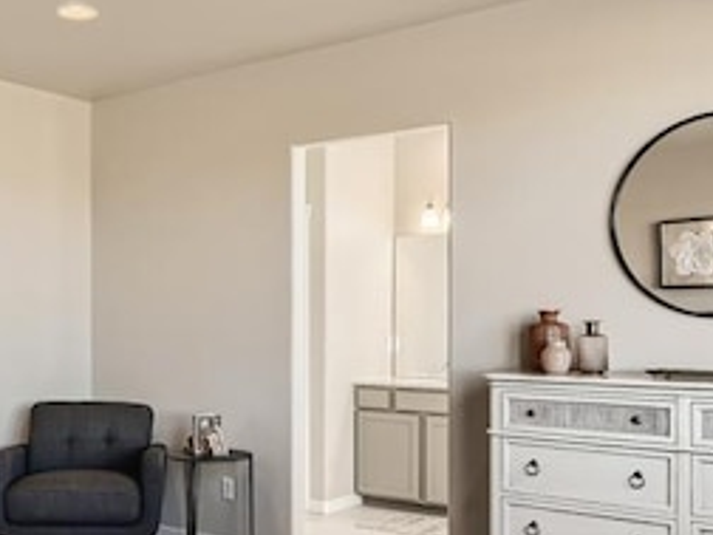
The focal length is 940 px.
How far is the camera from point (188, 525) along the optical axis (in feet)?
15.6

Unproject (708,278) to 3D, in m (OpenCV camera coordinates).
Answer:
(1.33, 0.06, 3.82)

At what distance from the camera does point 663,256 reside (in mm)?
3915

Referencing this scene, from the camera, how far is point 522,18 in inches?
169

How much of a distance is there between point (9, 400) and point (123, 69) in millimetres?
1961

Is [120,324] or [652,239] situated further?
[120,324]

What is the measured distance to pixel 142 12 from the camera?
4225mm

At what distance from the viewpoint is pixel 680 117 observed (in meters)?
3.92

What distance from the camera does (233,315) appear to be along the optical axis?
5115 mm

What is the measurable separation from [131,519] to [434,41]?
8.73 feet

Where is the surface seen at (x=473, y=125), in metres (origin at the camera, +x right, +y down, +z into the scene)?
(0.51, -0.62, 4.39)

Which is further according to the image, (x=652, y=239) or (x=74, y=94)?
(x=74, y=94)

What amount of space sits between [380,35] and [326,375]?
2.42 metres

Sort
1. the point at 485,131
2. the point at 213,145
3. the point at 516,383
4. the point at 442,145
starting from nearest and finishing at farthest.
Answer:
1. the point at 516,383
2. the point at 485,131
3. the point at 213,145
4. the point at 442,145

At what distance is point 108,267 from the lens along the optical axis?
18.5 feet

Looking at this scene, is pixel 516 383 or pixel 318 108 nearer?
pixel 516 383

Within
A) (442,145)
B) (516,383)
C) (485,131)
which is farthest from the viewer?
(442,145)

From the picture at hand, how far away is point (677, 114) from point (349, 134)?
4.99ft

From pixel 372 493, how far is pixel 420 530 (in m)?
0.76

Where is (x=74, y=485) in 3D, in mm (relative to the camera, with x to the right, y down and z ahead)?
(-1355, 1047, 4329)

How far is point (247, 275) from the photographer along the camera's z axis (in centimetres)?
507

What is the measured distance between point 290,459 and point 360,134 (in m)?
1.70

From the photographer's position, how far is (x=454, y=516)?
171 inches
